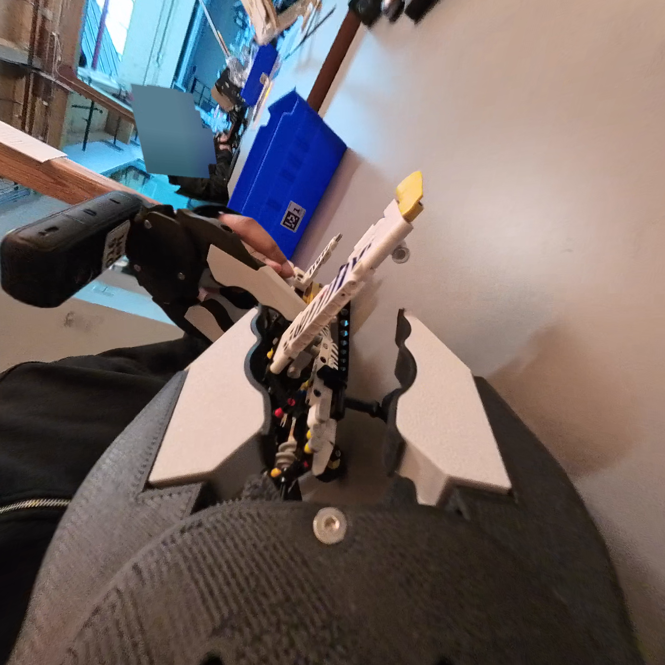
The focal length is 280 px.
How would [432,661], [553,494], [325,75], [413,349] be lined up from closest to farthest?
[432,661], [553,494], [413,349], [325,75]

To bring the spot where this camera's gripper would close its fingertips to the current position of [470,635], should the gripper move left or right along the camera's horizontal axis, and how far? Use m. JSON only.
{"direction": "right", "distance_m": 0.019}

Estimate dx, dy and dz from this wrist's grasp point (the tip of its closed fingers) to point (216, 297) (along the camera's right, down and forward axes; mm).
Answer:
(-105, -17, 99)

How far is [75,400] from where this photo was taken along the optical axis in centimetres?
34.5

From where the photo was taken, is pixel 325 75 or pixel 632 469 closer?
pixel 632 469

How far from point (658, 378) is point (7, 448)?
513mm

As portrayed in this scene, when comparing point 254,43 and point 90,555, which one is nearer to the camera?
point 90,555

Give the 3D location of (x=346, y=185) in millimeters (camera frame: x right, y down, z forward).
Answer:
(19, -208, 394)

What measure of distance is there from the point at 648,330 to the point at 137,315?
4.53 m

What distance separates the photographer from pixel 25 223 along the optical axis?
3.78m

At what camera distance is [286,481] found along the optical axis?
0.15m

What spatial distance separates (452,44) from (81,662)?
45.3 centimetres

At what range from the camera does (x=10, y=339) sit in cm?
331.1

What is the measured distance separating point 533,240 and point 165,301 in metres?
0.27

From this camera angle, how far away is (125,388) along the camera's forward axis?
1.214 feet

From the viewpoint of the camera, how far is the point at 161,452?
0.216ft

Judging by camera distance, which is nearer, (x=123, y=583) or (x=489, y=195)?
(x=123, y=583)

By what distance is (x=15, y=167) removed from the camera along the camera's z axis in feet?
4.39

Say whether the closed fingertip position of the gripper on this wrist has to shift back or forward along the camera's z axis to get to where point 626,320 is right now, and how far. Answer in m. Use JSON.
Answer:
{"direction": "back", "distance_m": 0.029}

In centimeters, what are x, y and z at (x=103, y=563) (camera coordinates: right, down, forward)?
(-4.0, 4.0, 4.8)

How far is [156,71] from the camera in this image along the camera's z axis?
4.70m

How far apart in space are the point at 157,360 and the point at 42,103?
21.556 ft

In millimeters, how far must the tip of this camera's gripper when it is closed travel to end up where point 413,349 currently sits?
63

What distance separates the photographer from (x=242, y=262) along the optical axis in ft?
0.67

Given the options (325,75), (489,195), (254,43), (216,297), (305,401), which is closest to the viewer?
(305,401)

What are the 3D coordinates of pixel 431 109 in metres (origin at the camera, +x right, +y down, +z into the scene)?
(0.101, -0.227, 0.285)

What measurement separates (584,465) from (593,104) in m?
0.20
